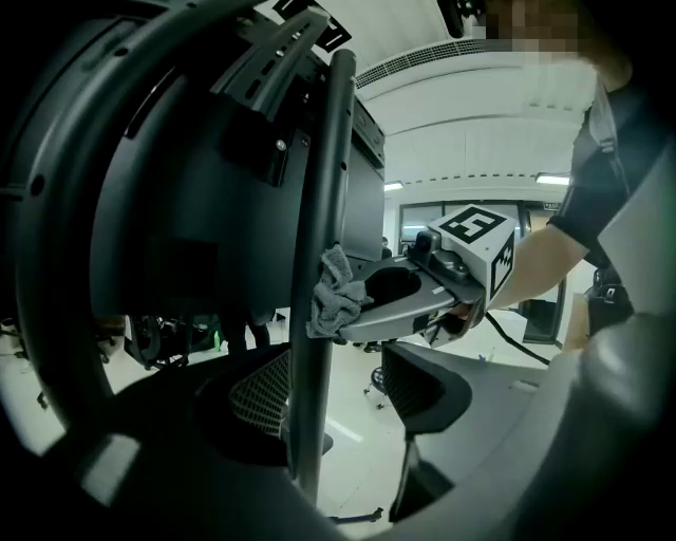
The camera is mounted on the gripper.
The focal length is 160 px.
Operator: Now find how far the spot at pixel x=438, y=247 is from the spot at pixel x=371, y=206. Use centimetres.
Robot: I get 40.8 centimetres.
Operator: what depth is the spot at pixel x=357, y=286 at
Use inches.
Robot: 4.8 inches.
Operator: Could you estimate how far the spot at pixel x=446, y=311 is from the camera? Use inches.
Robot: 4.5 inches from the camera.
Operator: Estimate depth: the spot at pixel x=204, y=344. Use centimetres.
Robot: I'd estimate 136.9 centimetres.
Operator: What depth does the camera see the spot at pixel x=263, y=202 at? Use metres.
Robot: I'd say 0.198 metres.
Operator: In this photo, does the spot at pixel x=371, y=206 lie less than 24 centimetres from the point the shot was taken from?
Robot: No
